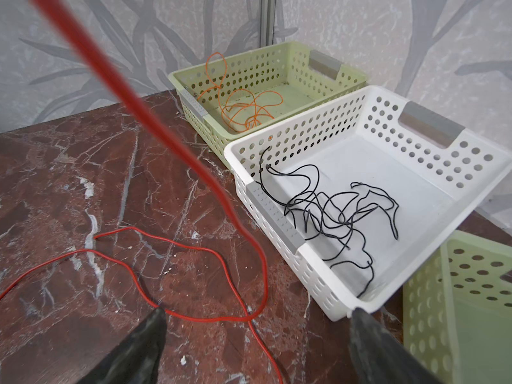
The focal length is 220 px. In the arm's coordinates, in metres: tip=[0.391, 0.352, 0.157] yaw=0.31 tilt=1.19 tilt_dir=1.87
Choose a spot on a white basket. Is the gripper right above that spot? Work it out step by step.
White basket: pixel (437, 180)
Where the gripper would land: (250, 360)
Gap right in the picture: about 0.283 m
Gap up in the picture: about 0.204 m
Picture right, in the arm's axes = (cos(yaw), sin(yaw)) = (cos(0.31), sin(0.31)) = (0.952, 0.305)
Picture up, in the arm's axes = (-sin(yaw), cos(yaw)) = (-0.305, 0.952)
Move = gap right * picture right + gap up * picture up = 0.283 * (0.952, 0.305) + 0.204 * (-0.305, 0.952) = (0.207, 0.281) m
New position = tip + move = (0.391, 0.352) + (0.207, 0.281) = (0.598, 0.633) m
Length of the move = sqrt(0.207^2 + 0.281^2) = 0.349 m
Lined up (within 0.02 m)? 0.349 >= 0.02, so no
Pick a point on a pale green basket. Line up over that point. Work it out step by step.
Pale green basket: pixel (486, 331)
Where the gripper would land: (250, 360)
Gap right in the picture: about 0.238 m
Gap up in the picture: about 0.021 m
Picture right, in the arm's axes = (cos(yaw), sin(yaw)) = (cos(0.31), sin(0.31)) = (0.952, 0.305)
Picture up, in the arm's axes = (-sin(yaw), cos(yaw)) = (-0.305, 0.952)
Move = gap right * picture right + gap up * picture up = 0.238 * (0.952, 0.305) + 0.021 * (-0.305, 0.952) = (0.220, 0.093) m
New position = tip + move = (0.391, 0.352) + (0.220, 0.093) = (0.611, 0.445) m
Length of the move = sqrt(0.220^2 + 0.093^2) = 0.239 m
Lined up before the move (within 0.02 m)? 0.239 >= 0.02, so no
